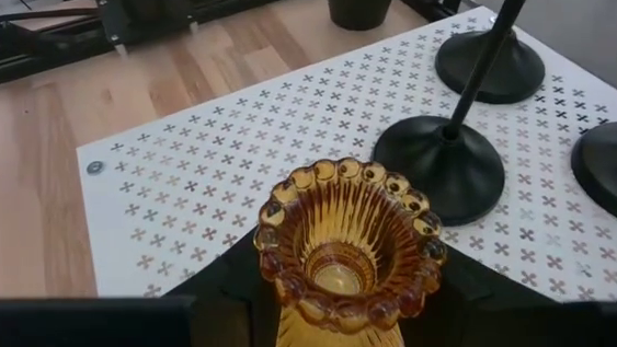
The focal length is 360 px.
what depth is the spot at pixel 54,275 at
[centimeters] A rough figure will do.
31 cm

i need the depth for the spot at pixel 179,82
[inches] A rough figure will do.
18 in

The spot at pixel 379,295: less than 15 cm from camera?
Yes

